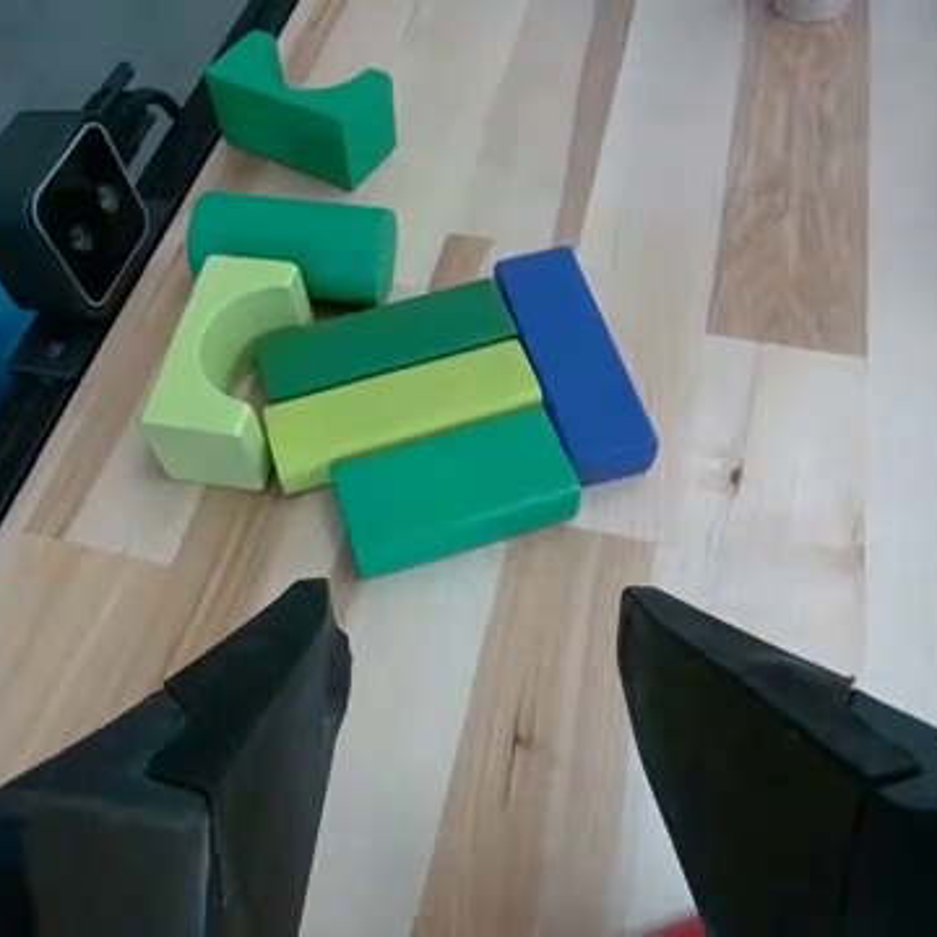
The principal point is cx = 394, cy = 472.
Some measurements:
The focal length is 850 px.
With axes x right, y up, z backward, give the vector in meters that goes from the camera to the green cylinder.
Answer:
(-0.022, 0.070, -0.252)
